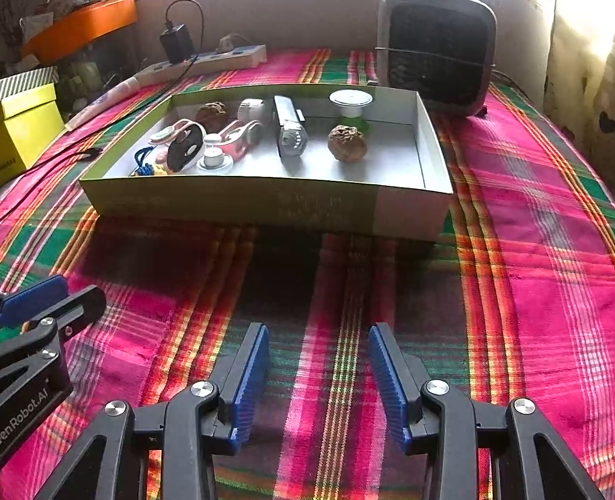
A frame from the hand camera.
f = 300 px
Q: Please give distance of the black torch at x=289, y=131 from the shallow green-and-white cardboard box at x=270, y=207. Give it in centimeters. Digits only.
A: 7.3
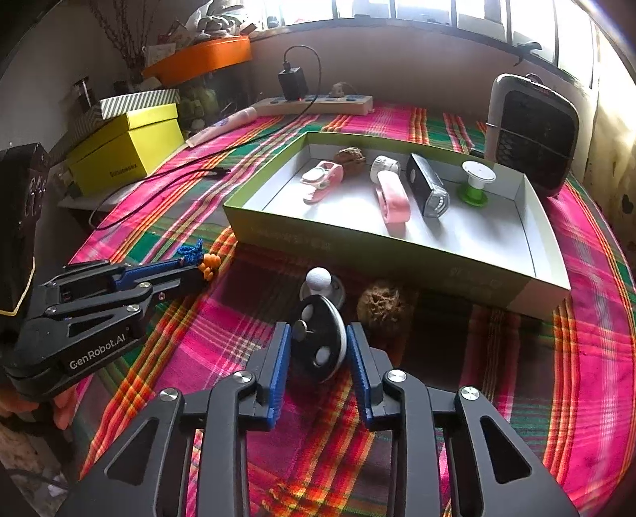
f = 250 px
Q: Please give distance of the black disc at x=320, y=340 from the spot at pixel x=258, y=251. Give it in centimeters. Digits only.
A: 9.5
